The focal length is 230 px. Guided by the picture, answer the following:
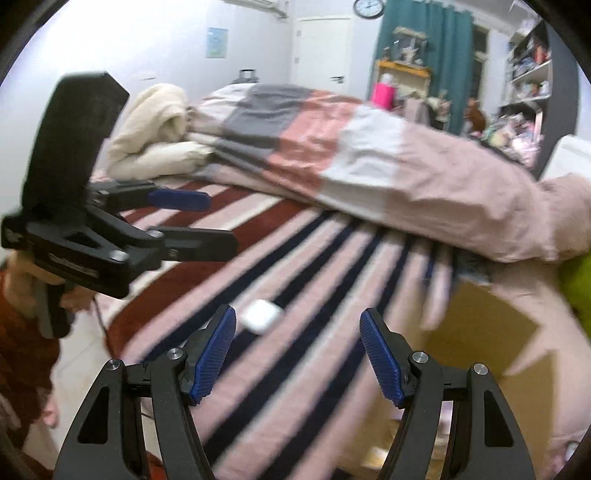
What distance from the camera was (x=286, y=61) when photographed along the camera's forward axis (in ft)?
8.126

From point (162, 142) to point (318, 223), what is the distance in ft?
1.964

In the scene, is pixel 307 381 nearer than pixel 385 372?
No

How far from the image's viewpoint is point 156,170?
59.7cm

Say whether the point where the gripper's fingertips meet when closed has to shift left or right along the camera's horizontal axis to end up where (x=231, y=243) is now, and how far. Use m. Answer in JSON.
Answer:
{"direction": "left", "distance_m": 0.038}

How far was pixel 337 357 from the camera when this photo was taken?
11.17 inches

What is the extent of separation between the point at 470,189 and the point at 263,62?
310.8 cm

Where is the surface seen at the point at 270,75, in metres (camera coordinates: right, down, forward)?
(-0.327, -2.450, 2.433)

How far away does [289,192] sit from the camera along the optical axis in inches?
22.66

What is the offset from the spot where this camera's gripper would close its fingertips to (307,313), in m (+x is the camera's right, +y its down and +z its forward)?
(0.018, 0.056, 0.208)

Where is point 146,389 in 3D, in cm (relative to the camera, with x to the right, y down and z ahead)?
(-5.1, 4.7, 5.5)

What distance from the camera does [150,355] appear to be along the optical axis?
248mm

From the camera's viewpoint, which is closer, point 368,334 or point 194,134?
point 368,334

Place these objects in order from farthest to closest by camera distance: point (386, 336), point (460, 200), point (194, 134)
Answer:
point (194, 134) → point (460, 200) → point (386, 336)

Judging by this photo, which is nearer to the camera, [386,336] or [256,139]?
[386,336]

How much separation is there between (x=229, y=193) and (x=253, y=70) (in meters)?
2.461

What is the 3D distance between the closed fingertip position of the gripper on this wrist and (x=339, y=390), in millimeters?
190

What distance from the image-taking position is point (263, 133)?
56.5 cm

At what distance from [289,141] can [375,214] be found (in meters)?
0.288

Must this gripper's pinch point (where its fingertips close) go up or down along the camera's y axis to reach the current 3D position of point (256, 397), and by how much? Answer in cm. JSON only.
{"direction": "down", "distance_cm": 14.0}

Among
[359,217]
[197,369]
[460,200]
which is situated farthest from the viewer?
[359,217]

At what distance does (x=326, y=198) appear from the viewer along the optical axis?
1.761 feet

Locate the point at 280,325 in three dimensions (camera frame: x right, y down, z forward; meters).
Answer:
(-0.020, 0.106, 0.317)

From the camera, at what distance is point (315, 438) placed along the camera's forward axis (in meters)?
0.197

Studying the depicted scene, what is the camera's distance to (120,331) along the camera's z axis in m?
0.265

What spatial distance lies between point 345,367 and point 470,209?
40.0 cm

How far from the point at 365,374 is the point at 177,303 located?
0.297 meters
